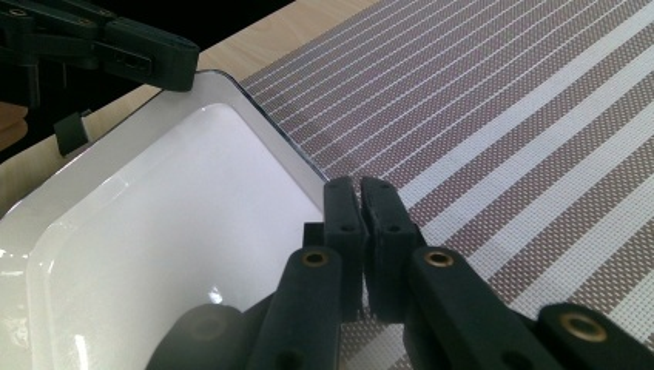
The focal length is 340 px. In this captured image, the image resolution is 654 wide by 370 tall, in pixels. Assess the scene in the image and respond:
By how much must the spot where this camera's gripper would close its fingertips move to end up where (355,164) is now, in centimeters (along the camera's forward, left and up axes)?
(7.1, -0.7, 1.7)

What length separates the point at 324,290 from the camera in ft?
0.199

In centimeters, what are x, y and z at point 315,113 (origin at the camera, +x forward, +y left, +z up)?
(21.4, 0.7, 4.5)

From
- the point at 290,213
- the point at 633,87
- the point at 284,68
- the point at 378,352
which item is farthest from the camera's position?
the point at 284,68

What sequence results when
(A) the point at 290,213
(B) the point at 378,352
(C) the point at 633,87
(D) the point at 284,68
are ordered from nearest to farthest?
1. (B) the point at 378,352
2. (A) the point at 290,213
3. (C) the point at 633,87
4. (D) the point at 284,68

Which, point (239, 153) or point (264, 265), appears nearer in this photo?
point (264, 265)

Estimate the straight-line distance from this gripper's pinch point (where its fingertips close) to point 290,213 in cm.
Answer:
5.0

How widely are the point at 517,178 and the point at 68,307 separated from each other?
0.221m

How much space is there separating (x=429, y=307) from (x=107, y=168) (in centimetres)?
19.4

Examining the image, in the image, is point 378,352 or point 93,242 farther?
point 93,242

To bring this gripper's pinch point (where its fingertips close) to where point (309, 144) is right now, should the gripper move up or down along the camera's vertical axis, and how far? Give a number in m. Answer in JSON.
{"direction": "up", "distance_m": 0.030}

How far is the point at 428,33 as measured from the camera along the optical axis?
0.785 ft

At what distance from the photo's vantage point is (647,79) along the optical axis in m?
0.178

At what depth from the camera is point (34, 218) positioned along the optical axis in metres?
0.179

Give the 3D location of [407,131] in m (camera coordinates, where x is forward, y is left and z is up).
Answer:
(0.189, -0.046, 0.030)

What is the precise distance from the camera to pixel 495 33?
0.224 m

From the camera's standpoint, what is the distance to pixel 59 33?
14.3cm

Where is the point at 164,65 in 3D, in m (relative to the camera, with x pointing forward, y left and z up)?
(0.164, 0.080, 0.058)

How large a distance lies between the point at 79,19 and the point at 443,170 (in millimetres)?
182

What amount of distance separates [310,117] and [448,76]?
0.090 metres

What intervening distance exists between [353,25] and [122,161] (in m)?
0.193

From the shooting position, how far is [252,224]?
16.0 cm

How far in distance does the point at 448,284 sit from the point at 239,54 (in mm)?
263

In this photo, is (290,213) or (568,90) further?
(568,90)

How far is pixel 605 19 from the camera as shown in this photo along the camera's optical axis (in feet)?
0.692

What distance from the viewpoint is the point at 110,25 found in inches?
5.97

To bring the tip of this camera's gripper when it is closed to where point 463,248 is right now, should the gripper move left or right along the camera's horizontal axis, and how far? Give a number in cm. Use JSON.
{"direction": "right", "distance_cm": 5.0}
